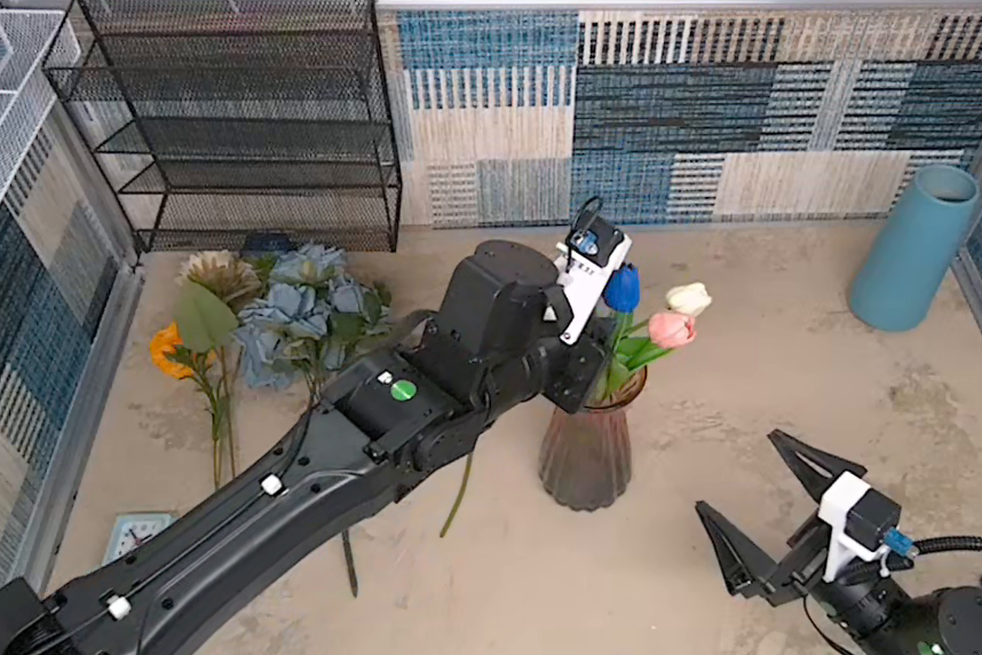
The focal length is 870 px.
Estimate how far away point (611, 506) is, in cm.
95.9
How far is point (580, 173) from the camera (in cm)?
121.5
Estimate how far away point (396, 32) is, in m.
1.040
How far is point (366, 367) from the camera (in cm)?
54.0
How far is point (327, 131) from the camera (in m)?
1.146
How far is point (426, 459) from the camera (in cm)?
52.1
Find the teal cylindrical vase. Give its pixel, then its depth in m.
(908, 274), 1.058 m
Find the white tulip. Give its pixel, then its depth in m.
(689, 298), 0.839 m
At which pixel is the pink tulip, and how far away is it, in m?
(666, 330), 0.749 m
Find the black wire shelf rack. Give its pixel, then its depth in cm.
(204, 113), 112.3 cm
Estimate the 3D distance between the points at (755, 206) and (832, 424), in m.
0.375
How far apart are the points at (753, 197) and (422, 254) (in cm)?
48.6
